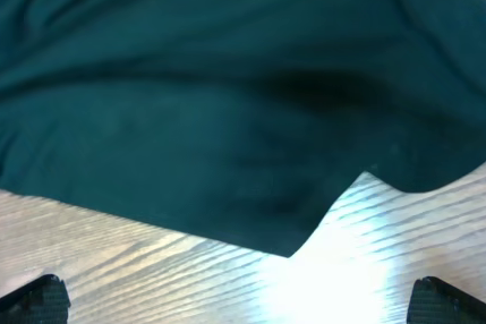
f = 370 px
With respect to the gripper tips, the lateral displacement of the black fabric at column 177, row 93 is 2 in left.
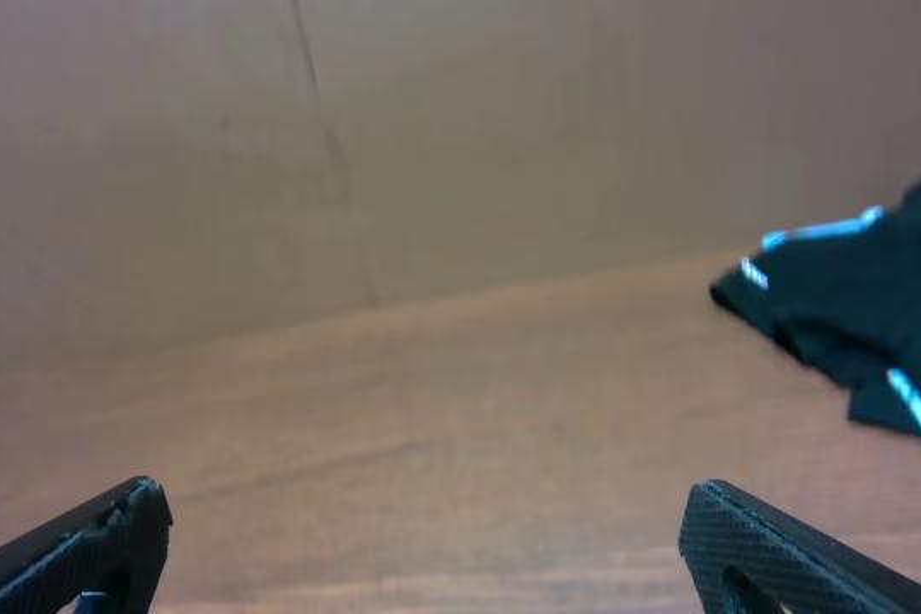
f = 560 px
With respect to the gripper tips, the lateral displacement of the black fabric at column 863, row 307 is 12 in right.
